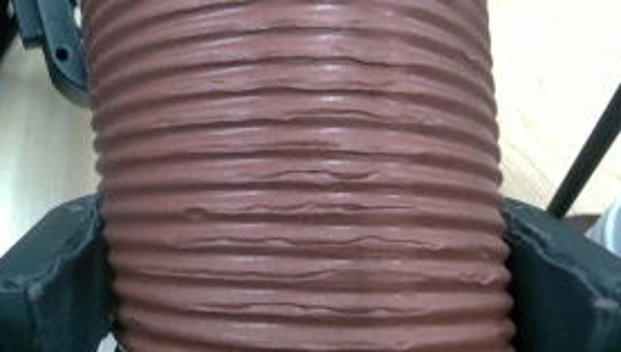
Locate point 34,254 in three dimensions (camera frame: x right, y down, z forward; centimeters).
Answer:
(-4.1, 1.2, 6.7)

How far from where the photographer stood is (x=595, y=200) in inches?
10.27

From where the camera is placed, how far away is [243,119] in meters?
0.06

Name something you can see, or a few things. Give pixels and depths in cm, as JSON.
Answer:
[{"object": "cup", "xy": [303, 207], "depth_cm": 6.3}]

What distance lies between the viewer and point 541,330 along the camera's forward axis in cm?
8.0

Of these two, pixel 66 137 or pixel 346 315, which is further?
pixel 66 137

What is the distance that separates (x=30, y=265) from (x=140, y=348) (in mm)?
20

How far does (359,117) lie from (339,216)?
0.043 feet

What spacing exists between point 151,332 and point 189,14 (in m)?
0.04

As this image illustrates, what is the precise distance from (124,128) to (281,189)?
2.7cm

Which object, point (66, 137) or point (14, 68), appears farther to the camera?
point (14, 68)

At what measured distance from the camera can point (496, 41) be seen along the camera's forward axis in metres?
0.35

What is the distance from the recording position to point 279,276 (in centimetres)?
6.2

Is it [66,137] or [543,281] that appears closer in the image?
[543,281]

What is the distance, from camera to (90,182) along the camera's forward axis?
0.27 m

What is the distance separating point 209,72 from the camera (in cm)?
6.5

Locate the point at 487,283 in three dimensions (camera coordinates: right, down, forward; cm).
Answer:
(2.5, 1.5, 7.3)

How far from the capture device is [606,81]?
1.044 feet
